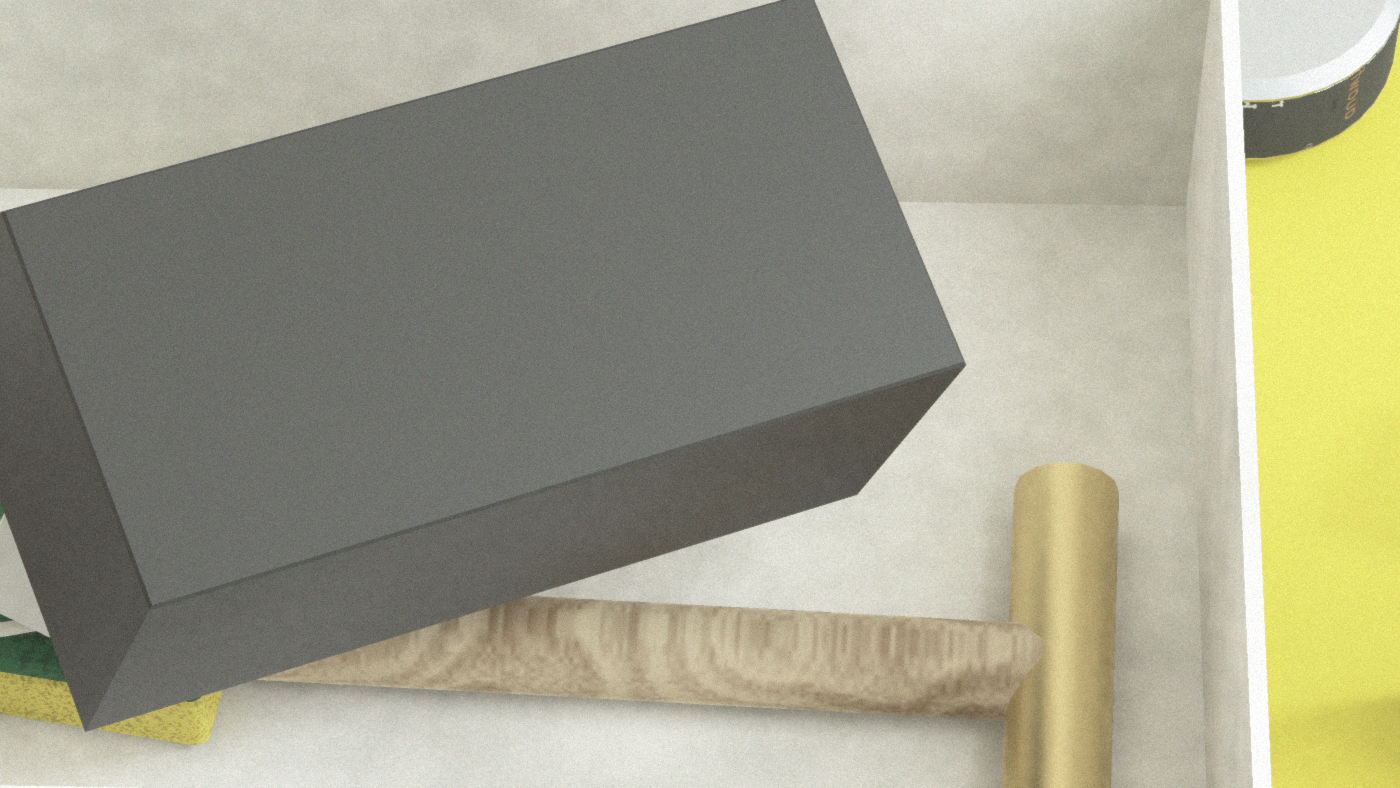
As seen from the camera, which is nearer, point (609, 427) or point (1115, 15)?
point (609, 427)

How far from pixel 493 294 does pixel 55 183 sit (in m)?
0.26

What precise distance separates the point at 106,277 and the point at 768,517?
0.655 ft

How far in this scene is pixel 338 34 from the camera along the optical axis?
1.47 m

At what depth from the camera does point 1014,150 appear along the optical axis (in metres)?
1.50

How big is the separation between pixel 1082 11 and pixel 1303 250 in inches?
4.28

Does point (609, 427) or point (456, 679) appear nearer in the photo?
point (609, 427)

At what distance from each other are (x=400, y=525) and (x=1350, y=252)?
0.35 meters

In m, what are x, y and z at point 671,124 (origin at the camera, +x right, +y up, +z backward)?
(-0.007, 0.063, -1.330)

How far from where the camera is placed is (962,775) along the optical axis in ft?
4.67

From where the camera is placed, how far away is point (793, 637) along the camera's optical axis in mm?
1417

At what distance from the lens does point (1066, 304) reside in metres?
1.50

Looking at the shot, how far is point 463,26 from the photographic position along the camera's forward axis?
146.3 centimetres

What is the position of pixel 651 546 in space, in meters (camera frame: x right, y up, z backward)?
(-0.012, -0.037, -1.380)

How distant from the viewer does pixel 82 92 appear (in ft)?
4.89

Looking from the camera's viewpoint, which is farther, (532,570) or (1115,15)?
(1115,15)

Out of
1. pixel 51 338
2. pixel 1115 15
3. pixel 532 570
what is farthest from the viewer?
pixel 1115 15

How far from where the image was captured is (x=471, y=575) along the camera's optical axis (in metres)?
1.34

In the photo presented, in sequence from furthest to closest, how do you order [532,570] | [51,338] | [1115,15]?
[1115,15] > [532,570] > [51,338]

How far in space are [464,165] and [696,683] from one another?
0.566 feet

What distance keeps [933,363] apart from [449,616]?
0.14 metres

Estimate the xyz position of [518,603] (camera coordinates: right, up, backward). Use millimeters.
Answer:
(-46, -53, -1424)

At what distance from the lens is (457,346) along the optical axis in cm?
129.6
